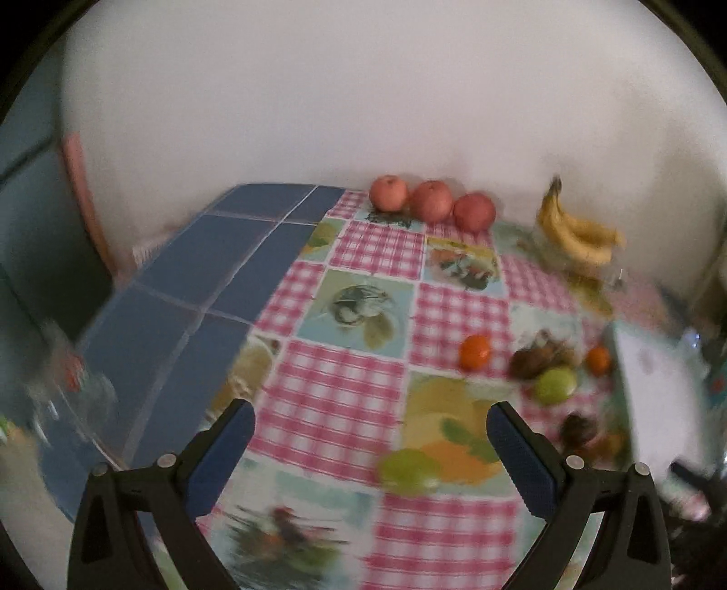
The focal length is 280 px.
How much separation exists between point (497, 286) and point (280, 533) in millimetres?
377

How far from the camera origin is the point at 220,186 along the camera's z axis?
1.917 ft

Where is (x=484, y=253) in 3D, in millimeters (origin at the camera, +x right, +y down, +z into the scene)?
(182, -102, 404)

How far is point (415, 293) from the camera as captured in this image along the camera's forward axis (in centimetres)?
33.8

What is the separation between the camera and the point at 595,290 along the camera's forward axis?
37.3 centimetres

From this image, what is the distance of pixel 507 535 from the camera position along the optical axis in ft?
0.521

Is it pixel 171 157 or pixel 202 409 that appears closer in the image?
pixel 202 409

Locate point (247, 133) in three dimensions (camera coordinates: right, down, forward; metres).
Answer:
(-0.270, -0.414, 0.479)

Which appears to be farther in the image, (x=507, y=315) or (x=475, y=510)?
(x=507, y=315)

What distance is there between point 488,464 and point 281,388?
201mm

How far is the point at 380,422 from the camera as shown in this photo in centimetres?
23.1

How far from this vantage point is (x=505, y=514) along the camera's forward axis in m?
0.173

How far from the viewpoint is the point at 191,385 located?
0.774 ft

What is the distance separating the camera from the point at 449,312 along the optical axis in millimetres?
322

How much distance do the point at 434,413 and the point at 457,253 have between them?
0.252 m

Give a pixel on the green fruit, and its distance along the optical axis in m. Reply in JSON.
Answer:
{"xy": [408, 470], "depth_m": 0.175}

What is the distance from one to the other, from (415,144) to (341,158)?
5.98 inches

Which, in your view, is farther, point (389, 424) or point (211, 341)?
point (211, 341)
